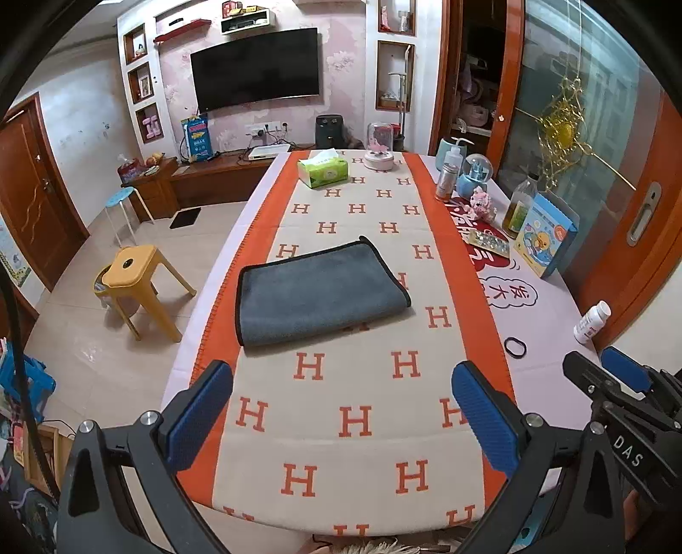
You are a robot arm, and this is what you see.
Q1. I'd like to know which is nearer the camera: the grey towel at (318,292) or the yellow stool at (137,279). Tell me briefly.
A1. The grey towel.

